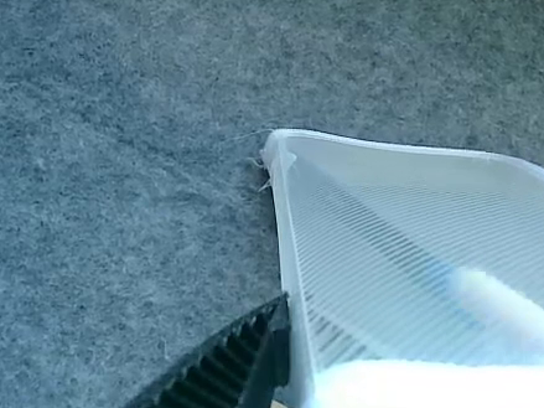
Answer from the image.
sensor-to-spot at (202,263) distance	26.2 centimetres
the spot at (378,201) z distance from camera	24.7 centimetres
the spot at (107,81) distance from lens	28.7 centimetres
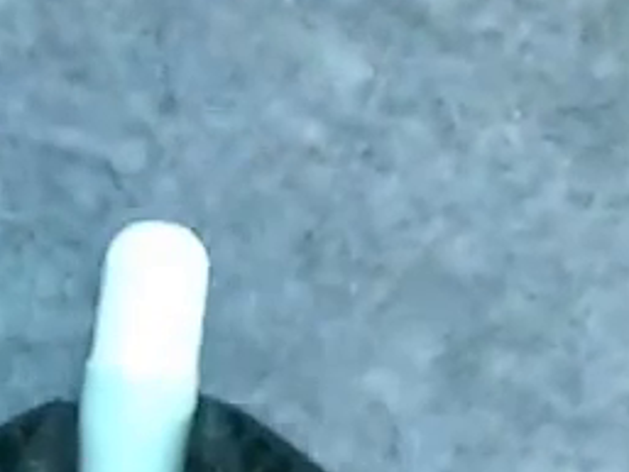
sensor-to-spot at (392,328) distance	12.4 centimetres
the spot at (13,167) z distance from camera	11.9 centimetres
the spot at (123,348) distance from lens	11.6 centimetres
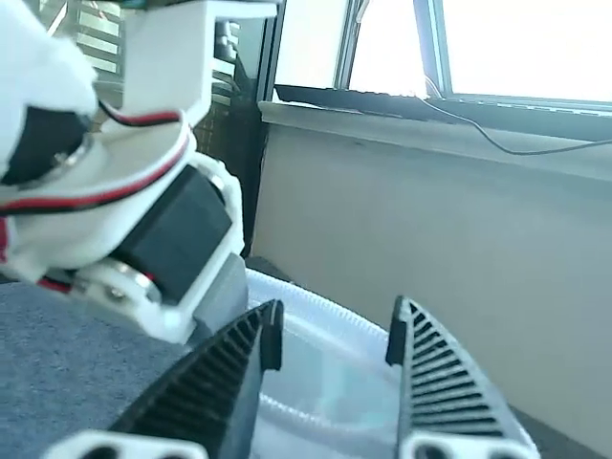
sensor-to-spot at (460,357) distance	10.0 centimetres
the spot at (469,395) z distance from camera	8.9 centimetres
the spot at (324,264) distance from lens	64.6 centimetres
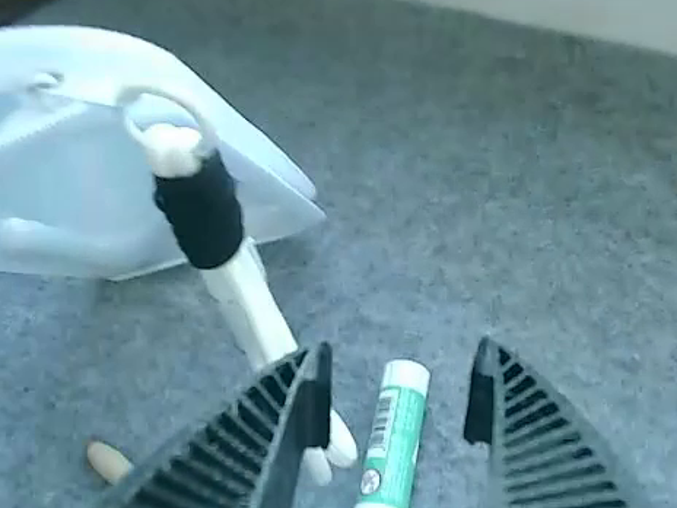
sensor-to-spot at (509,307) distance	29.6 centimetres
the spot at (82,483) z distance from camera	28.2 centimetres
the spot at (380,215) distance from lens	35.1 centimetres
